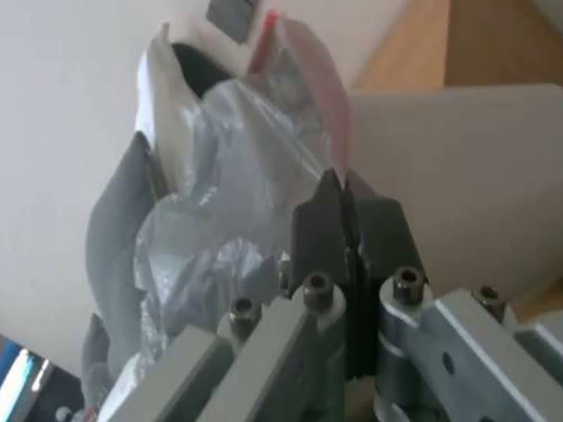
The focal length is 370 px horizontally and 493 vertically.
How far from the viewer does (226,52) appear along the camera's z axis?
83.9cm

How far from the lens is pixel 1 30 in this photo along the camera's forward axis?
103.7 cm

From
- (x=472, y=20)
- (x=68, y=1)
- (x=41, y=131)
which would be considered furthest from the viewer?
(x=41, y=131)

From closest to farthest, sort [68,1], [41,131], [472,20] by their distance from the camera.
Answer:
[472,20]
[68,1]
[41,131]

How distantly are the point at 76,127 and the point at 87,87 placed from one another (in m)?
0.175

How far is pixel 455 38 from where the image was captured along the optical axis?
41.3cm

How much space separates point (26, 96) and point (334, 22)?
1028 mm

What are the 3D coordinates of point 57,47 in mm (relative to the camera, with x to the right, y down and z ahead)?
(-599, -330, 1005)

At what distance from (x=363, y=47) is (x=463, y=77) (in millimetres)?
351

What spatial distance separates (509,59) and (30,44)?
1.162m

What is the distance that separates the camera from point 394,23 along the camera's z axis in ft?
2.126

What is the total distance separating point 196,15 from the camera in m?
0.806

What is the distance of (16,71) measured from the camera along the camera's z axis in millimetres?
1125

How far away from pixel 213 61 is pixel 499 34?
61.2 centimetres

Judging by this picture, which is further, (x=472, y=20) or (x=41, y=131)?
(x=41, y=131)

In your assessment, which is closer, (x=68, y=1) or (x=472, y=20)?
(x=472, y=20)

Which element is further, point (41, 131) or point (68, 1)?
point (41, 131)

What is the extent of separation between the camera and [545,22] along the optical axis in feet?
1.832

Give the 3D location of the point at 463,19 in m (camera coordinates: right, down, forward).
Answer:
(0.230, -0.182, 0.438)

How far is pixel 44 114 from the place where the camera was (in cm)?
120.6

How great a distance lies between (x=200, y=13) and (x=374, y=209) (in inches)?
30.65

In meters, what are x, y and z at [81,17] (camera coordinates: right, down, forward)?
(-0.493, -0.359, 0.917)

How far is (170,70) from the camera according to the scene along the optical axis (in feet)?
2.715
